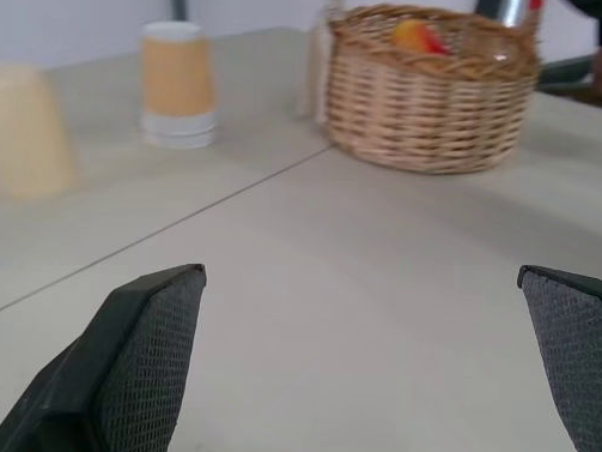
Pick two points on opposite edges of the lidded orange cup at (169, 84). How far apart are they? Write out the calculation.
Physical size ≈ 6.3 cm
Opposite edges: (143, 84), (213, 84)
Size in the image = 213 - 143 = 70 px
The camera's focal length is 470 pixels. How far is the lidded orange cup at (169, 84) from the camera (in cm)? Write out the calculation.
Depth = focal length × physical size / size in the image = 470 × 6.3 / 70 = 42.3 cm
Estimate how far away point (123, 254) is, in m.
0.311
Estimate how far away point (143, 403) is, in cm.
7.1
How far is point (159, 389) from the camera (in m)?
0.077
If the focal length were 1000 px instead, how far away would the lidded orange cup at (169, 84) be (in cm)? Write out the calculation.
Depth = focal length × physical size / size in the image = 1000 × 6.3 / 70 = 90.0 cm
